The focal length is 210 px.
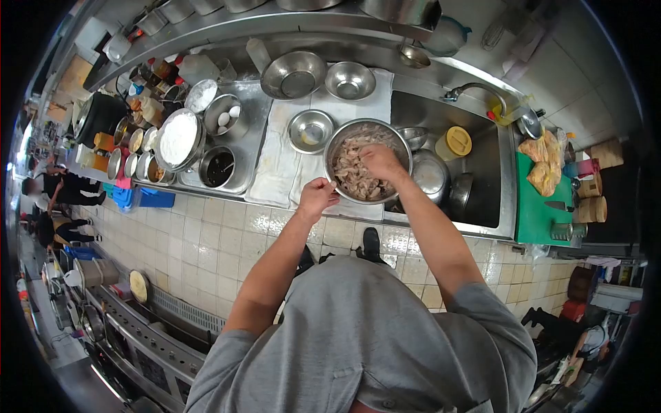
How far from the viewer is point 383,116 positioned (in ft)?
2.234

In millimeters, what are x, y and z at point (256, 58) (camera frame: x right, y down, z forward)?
(-289, -558, 626)

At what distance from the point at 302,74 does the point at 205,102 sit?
16.99 inches

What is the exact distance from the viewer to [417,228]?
0.446m

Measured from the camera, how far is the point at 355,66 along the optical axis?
1.972 ft

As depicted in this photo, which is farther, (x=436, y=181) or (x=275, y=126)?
(x=436, y=181)

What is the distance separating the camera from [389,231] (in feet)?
5.144

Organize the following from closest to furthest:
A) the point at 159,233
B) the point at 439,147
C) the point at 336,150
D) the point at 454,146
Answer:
the point at 336,150, the point at 454,146, the point at 439,147, the point at 159,233

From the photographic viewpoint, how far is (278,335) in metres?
0.250

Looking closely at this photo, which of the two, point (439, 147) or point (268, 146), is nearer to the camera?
point (268, 146)

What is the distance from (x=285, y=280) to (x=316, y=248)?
3.793 feet

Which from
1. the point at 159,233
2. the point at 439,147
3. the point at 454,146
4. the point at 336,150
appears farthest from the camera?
the point at 159,233

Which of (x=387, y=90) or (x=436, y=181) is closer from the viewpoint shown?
(x=387, y=90)

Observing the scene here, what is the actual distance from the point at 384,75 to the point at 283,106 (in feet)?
1.322

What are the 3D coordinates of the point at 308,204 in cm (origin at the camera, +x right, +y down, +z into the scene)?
(-5.7, -0.4, 50.6)

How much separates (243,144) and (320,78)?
1.191ft

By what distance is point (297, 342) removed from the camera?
22.3 cm

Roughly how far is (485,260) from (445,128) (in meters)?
1.479

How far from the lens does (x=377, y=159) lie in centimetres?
51.2

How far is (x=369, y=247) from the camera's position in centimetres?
150.8

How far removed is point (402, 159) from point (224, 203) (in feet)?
4.988

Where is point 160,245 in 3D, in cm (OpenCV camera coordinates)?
(-194.5, 45.5, 177.5)

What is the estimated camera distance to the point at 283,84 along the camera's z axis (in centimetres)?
70.3
